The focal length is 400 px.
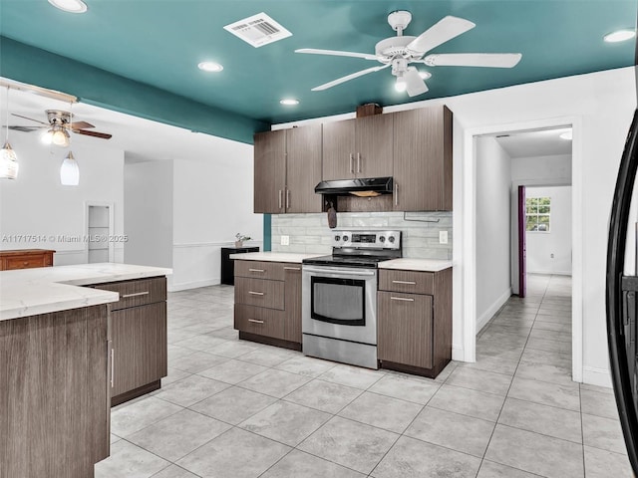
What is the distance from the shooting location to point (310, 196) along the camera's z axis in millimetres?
4090

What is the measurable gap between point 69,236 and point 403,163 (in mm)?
5446

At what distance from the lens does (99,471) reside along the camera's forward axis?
1979 mm

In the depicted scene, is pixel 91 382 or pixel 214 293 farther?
pixel 214 293

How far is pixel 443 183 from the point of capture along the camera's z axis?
11.1 feet

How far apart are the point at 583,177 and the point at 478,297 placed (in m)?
1.86

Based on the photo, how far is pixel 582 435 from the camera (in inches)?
91.0

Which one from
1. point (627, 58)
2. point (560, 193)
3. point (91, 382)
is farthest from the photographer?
point (560, 193)

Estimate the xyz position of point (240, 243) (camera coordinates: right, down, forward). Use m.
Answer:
(-1.60, 0.09, 8.22)

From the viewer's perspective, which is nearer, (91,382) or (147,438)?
(91,382)

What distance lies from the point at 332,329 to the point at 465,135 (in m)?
2.07

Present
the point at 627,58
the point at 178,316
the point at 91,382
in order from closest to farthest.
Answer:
the point at 91,382, the point at 627,58, the point at 178,316

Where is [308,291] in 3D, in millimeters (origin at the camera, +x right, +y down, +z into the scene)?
(-96, 478, 3670)

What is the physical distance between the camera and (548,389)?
2969mm

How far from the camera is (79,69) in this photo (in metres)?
2.97

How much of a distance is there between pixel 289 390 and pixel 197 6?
100 inches

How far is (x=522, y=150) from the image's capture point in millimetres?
6387

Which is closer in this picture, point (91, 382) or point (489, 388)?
point (91, 382)

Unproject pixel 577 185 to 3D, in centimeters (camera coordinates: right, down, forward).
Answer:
(200, -41, 311)

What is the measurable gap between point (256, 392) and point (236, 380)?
0.29 metres

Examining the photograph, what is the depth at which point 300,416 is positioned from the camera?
2551mm

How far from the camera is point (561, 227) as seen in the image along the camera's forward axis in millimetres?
9797

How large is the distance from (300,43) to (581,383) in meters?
3.25
